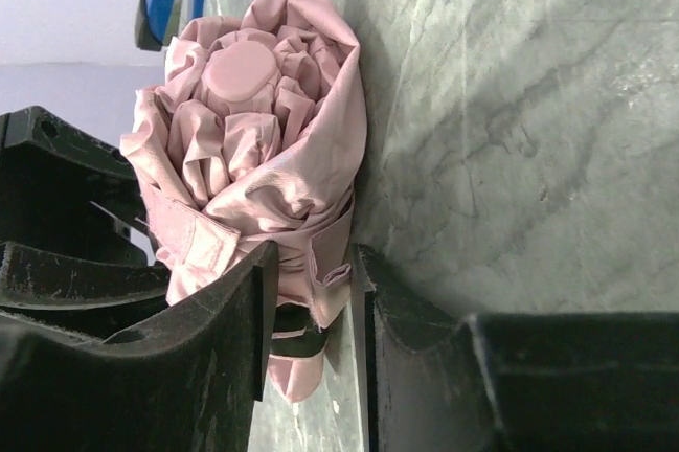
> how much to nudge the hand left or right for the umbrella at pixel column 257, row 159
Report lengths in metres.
0.014 metres left
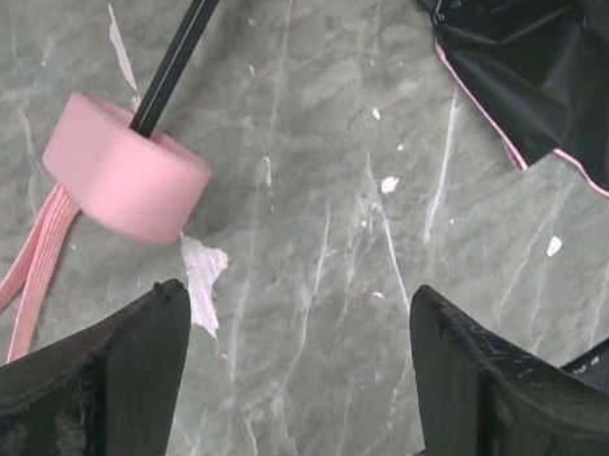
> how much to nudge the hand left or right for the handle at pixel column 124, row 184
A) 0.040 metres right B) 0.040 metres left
B
